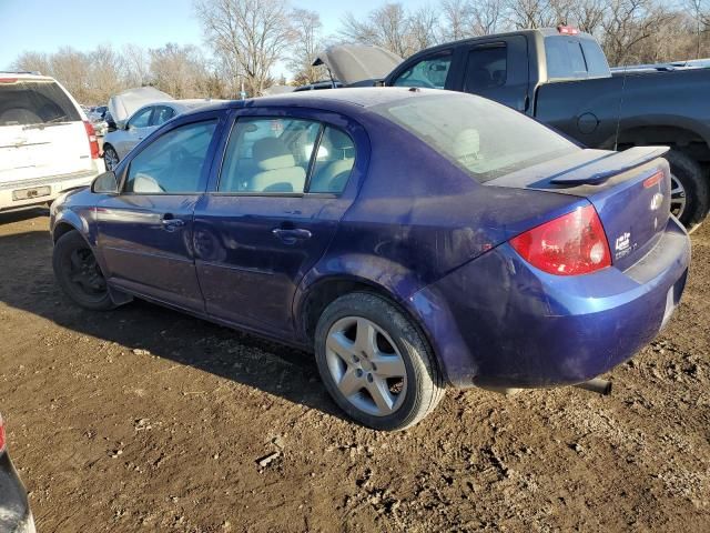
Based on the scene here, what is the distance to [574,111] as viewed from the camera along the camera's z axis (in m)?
5.22

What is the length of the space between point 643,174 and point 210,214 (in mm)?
2219

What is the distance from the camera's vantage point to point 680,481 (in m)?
2.29

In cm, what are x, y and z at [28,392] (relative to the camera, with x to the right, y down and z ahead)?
(-197, 76, 339)

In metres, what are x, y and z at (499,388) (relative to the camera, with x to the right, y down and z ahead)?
(0.62, 0.52, 2.43)

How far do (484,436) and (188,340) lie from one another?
2179mm

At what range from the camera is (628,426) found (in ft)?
8.69

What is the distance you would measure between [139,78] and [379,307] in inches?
2747

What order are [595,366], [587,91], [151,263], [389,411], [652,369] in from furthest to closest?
1. [587,91]
2. [151,263]
3. [652,369]
4. [389,411]
5. [595,366]

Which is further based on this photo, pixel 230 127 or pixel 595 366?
pixel 230 127

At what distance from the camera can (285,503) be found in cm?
234

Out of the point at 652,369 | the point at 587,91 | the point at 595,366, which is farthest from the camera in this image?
the point at 587,91

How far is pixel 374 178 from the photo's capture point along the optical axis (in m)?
2.59

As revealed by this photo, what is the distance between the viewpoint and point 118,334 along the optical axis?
4105mm

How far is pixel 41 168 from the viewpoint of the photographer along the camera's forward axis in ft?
22.8

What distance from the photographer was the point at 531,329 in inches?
85.8

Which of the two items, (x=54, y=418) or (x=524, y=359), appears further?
(x=54, y=418)

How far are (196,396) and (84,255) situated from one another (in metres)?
2.09

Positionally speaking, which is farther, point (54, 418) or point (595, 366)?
point (54, 418)

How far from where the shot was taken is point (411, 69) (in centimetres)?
665

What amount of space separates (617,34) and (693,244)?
33.4 metres

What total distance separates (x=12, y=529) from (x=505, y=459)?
74.2 inches

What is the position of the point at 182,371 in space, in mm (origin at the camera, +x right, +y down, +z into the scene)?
(-1069, 649, 3486)
